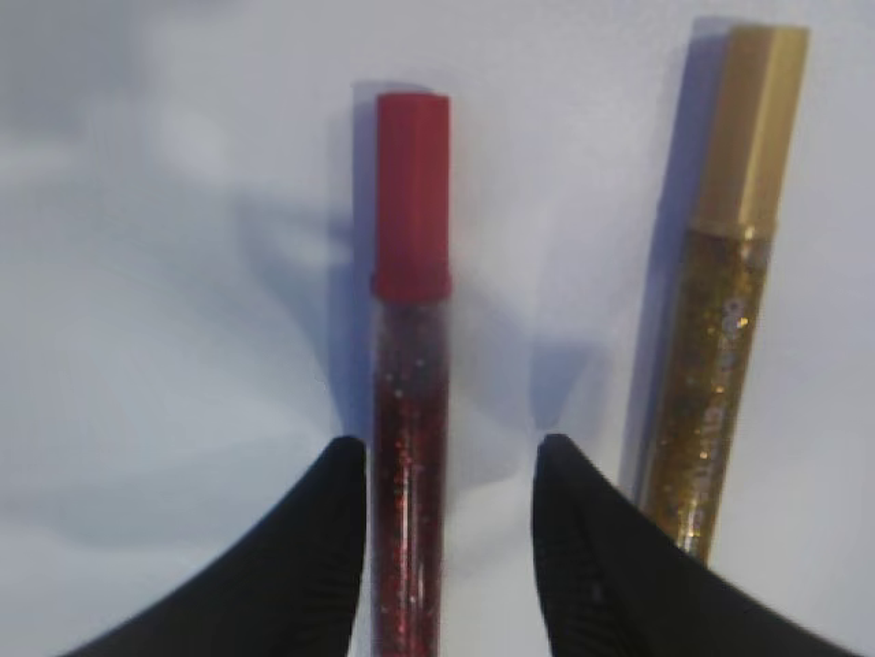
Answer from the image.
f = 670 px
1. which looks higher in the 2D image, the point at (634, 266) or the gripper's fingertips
The point at (634, 266)
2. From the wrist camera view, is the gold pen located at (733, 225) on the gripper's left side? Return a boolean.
False
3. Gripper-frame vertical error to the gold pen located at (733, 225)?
0.046 m up
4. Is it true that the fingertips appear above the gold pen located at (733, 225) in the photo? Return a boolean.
False
